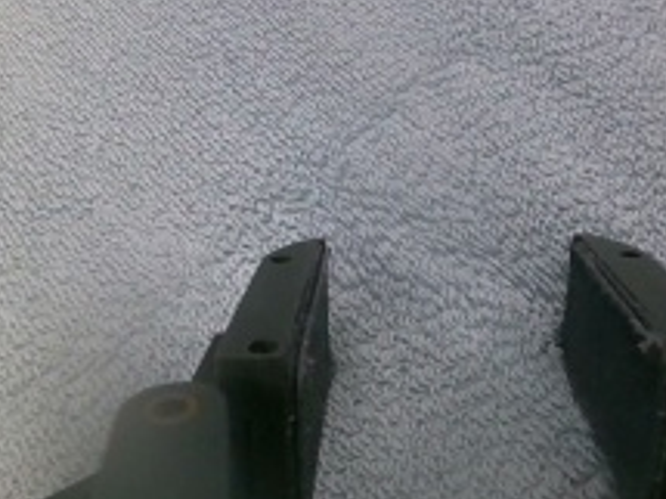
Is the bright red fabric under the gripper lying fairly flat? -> It's fairly flat, but the fabric is grey, not bright red.
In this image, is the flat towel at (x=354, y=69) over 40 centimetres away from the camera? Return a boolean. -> False
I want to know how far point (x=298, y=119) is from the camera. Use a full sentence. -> Looking through the camera, point (x=298, y=119) is about 15.5 centimetres away.
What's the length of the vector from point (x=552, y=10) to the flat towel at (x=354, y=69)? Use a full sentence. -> The actual distance between point (x=552, y=10) and the flat towel at (x=354, y=69) is close to 5.0 centimetres.
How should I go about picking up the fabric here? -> Press the open fingers lightly into the fabric, then close to pinch up a fold and lift slowly.
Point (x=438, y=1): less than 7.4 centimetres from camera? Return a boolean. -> False
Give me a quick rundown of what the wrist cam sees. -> A grey, textured, towel-like fabric fills the background, with faint creases across it. Two dark gripper fingers come in from the bottom and right, spaced apart with nothing held between them. The image is a bit blurry.
